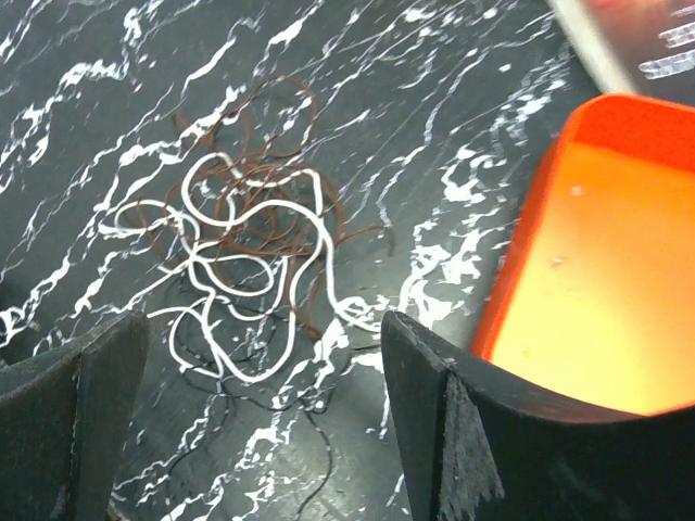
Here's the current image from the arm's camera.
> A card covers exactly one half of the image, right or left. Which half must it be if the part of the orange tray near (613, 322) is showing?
Left
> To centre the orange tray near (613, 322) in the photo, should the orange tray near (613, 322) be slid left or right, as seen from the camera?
Left
